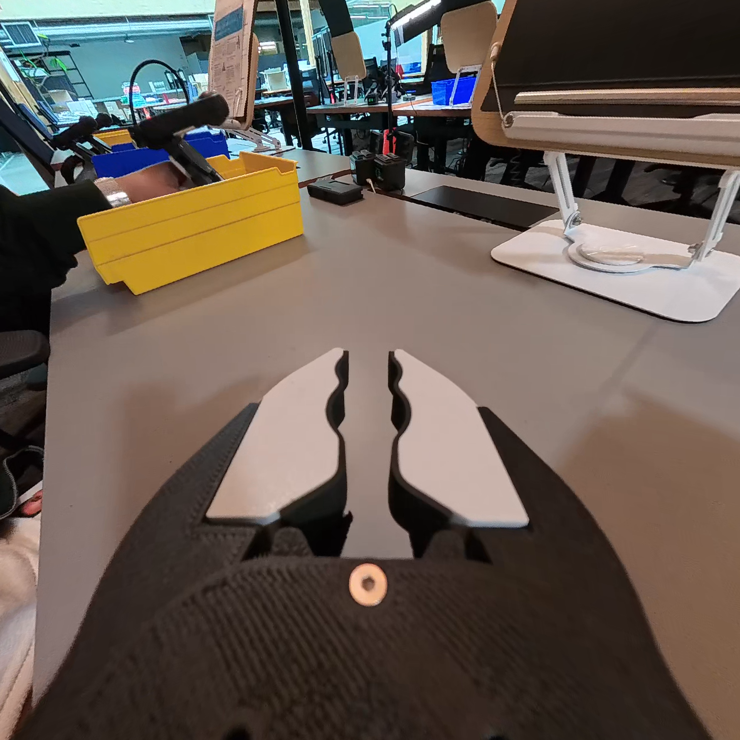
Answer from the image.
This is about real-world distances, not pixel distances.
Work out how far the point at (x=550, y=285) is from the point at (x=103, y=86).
692.9 cm
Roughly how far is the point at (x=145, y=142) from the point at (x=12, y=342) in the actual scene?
29.5 cm
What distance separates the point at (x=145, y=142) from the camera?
41.0 cm
